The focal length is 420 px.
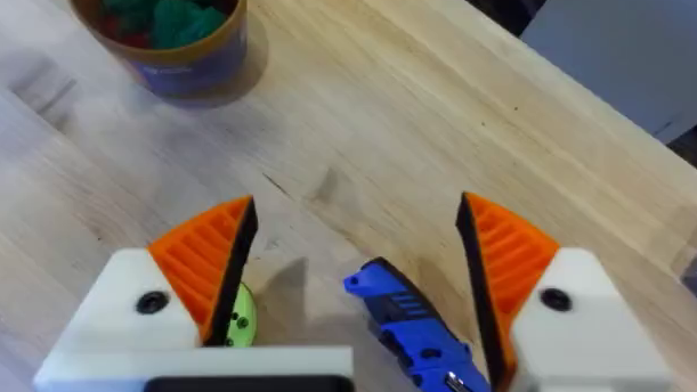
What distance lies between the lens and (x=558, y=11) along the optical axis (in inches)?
50.65

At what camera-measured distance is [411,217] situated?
0.412m

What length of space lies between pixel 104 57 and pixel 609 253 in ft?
1.826

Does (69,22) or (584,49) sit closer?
(69,22)

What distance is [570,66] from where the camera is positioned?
141.4 centimetres

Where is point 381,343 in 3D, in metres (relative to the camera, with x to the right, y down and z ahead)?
(0.029, 0.130, 0.368)

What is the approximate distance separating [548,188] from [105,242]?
1.427 feet

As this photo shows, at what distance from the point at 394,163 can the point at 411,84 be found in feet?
0.322

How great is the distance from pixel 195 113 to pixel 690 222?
1.742 feet

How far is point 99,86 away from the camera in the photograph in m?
0.421

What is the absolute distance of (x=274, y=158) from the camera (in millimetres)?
417

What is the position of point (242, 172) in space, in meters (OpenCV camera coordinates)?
(-0.104, -0.023, 0.409)

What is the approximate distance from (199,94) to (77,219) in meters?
0.162

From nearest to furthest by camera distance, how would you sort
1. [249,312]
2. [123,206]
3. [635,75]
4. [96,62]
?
[249,312]
[123,206]
[96,62]
[635,75]

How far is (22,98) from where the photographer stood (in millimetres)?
409

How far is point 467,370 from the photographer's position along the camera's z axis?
33.0 centimetres

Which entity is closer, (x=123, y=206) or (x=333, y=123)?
(x=123, y=206)

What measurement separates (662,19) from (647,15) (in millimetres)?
38

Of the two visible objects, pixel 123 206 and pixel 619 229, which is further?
pixel 619 229

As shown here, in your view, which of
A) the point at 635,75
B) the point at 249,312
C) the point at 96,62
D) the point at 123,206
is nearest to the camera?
the point at 249,312

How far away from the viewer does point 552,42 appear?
1385 mm

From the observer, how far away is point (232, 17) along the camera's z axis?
0.341 metres

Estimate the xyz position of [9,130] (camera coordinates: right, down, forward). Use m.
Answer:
(-0.324, -0.063, 0.398)
